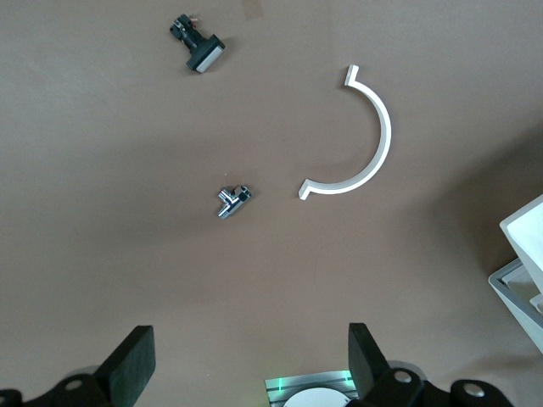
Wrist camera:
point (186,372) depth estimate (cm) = 63.7
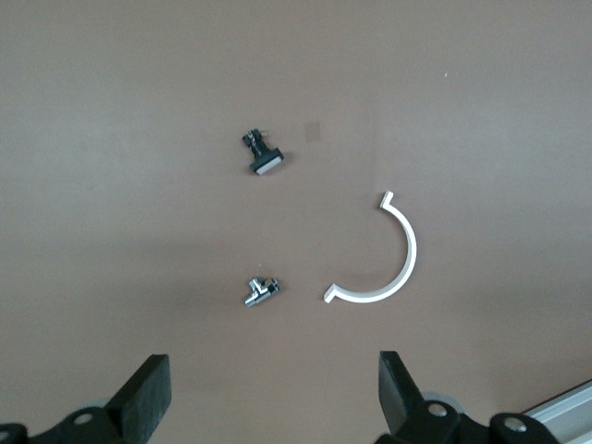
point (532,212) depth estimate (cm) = 54.3
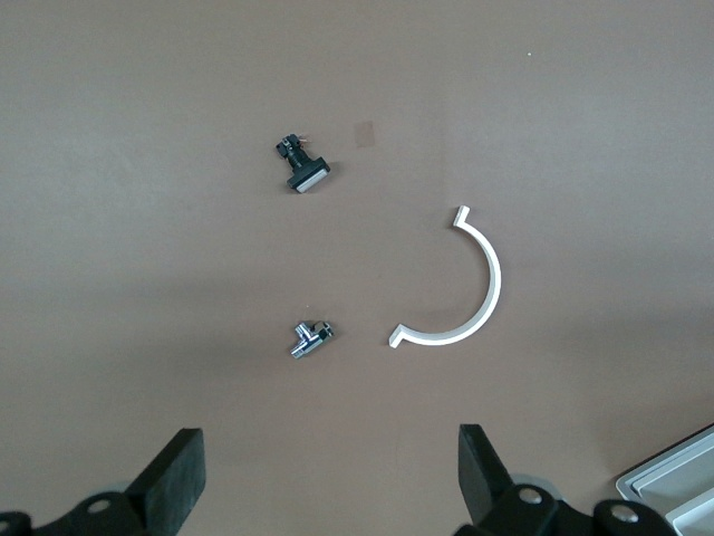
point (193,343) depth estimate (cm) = 56.2
